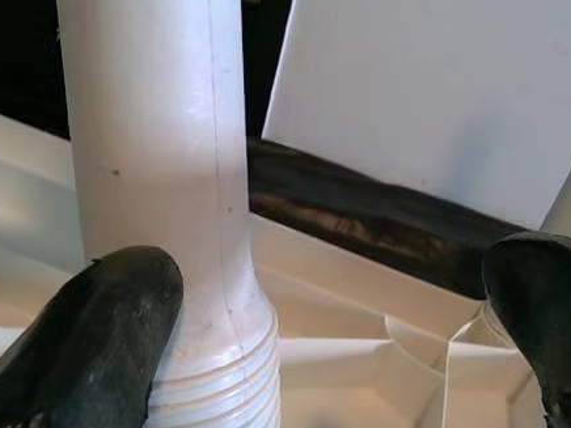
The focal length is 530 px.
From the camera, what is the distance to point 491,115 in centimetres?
45.2

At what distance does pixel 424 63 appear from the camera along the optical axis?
0.462 m

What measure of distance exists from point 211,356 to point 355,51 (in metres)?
0.418

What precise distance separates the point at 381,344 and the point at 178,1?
0.190 m

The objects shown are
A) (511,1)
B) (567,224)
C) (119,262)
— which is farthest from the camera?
(511,1)

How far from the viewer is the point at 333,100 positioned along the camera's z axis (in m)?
0.495

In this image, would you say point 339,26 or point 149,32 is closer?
point 149,32

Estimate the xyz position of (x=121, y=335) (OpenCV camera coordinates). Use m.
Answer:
(-0.023, 0.017, 0.074)

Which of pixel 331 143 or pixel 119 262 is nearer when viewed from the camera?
pixel 119 262

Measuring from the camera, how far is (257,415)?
0.121 meters

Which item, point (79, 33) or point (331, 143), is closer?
point (79, 33)

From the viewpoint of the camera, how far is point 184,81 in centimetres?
9.9

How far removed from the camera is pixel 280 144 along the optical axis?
0.521 m

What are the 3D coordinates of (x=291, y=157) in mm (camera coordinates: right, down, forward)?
(6, -56, 521)

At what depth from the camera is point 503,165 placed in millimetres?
457

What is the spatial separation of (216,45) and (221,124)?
15mm

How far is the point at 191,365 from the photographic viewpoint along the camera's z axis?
108mm

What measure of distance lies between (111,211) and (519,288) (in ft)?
0.254

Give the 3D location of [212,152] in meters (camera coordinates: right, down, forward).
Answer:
(-0.014, -0.012, 0.105)

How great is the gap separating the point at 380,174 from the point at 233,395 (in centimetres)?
39.8

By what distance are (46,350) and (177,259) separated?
0.140ft

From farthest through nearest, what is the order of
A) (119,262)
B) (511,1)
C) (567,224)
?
(511,1), (567,224), (119,262)

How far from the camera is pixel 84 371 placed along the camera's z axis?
6.6 centimetres
